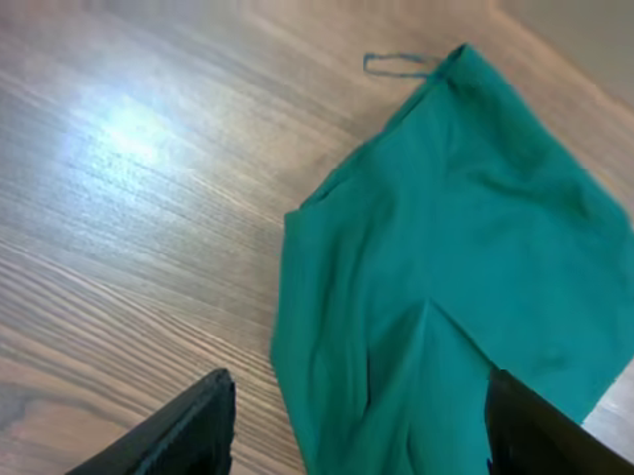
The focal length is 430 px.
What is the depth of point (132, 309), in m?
0.410
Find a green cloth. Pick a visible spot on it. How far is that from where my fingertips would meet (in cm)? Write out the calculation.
Where the fingertips would meet: at (360, 390), depth ≈ 9.5 cm
Green cloth: at (470, 265), depth ≈ 51.5 cm
Ahead = object depth - fingertip depth = 51.5 - 9.5 = 42.0 cm
Right of the fingertips ≈ 12.9 cm
Down from the fingertips ≈ -0.1 cm
Straight-line distance = sqrt(ahead^2 + right^2 + down^2) = sqrt(42.0^2 + 12.9^2 + (-0.1)^2) = 43.9 cm
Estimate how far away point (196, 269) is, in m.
0.427
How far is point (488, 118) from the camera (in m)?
0.512
